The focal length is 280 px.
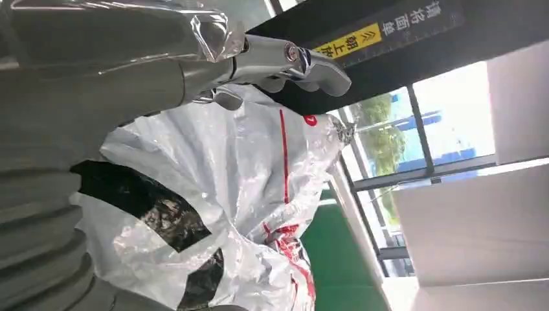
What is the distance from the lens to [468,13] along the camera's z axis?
0.292 meters

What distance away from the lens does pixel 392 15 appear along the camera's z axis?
31.6 centimetres

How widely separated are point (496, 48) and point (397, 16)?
0.111 metres

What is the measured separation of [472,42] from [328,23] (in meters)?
0.162

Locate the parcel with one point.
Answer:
(221, 188)

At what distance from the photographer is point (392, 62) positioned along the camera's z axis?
339 mm

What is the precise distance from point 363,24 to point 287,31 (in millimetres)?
96

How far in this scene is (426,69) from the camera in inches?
12.96

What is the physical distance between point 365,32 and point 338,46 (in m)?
0.036

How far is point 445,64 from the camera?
0.320m

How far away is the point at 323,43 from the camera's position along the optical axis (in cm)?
35.6

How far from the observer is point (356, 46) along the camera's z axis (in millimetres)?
344

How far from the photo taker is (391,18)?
317 millimetres

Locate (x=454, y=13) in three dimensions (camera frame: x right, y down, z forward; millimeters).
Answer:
(189, -155, 296)

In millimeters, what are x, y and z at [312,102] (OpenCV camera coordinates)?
(48, -78, 400)
